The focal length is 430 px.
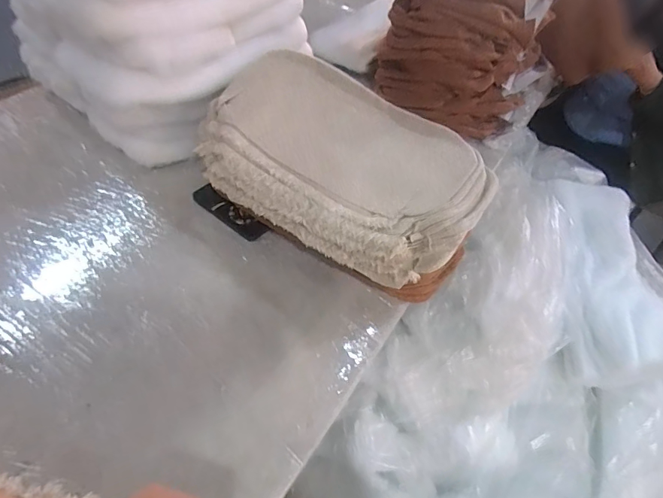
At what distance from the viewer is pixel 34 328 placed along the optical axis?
63.8cm

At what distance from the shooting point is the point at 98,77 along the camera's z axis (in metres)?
0.75

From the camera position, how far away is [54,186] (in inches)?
33.00

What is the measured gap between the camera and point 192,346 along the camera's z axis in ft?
2.09

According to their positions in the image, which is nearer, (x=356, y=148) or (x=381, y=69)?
(x=356, y=148)

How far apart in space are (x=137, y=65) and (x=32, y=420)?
1.811ft

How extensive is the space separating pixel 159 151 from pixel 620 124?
4.366 ft

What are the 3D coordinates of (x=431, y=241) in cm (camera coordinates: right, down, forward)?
(14.7, -1.0, 62.3)

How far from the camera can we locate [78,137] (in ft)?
3.04

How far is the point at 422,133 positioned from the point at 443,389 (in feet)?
1.51

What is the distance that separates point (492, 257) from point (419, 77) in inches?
18.12

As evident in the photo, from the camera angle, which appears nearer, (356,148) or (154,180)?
(356,148)

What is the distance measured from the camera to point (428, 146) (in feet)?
2.45

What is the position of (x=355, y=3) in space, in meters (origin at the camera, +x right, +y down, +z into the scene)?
(0.091, -0.942, 1.636)

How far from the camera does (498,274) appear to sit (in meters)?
0.76

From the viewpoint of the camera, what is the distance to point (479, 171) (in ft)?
2.25

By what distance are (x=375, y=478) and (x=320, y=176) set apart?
0.54m

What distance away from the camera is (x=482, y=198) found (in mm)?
656

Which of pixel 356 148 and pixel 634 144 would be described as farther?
pixel 634 144

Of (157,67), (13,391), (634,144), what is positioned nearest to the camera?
(13,391)

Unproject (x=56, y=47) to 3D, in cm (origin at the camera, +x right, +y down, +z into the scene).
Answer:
(-50.1, -36.7, 77.8)

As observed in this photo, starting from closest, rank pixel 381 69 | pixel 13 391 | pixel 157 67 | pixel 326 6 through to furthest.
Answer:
pixel 13 391 < pixel 157 67 < pixel 381 69 < pixel 326 6

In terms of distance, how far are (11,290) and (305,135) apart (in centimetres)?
53.3
